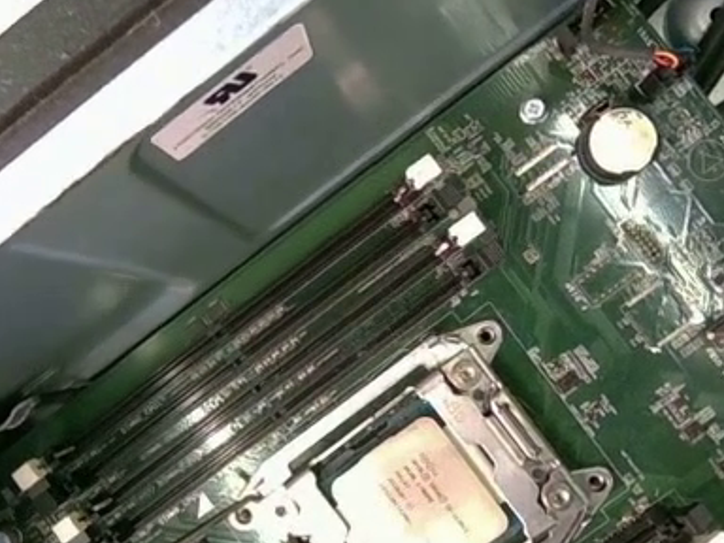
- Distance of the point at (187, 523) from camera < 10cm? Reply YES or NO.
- NO.
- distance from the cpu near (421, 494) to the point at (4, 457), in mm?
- 135mm.
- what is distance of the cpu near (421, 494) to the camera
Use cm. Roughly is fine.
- 22cm.
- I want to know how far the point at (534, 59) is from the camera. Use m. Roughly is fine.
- 0.23m.
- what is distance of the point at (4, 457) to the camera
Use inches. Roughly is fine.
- 9in.
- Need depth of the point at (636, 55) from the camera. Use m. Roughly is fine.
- 0.23m.
